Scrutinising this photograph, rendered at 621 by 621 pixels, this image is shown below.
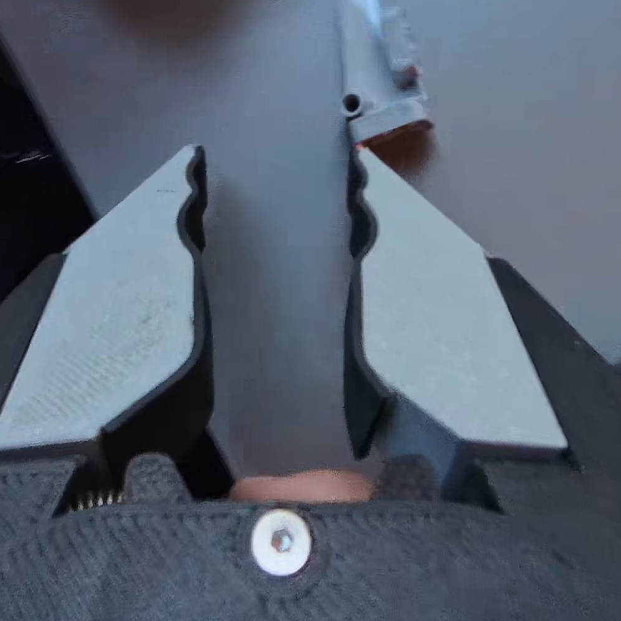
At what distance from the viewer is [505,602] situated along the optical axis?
0.054 meters

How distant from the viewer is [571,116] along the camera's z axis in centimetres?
14.7

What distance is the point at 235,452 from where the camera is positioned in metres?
0.164

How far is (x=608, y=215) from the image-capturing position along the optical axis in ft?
0.487

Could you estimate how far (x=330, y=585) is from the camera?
0.178ft

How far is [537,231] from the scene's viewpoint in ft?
0.494

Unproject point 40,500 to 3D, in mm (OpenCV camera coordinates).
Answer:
(-31, 20, 61)

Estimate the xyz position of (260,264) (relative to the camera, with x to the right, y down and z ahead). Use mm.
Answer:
(-17, -17, 159)

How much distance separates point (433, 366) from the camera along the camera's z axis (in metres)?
0.078

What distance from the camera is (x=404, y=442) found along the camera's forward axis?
75 millimetres

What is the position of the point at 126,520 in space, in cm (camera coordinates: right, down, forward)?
(-1.9, 2.0, 5.6)

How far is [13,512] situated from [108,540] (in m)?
0.014

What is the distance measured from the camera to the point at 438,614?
53 mm

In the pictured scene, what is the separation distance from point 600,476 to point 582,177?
11.0 centimetres
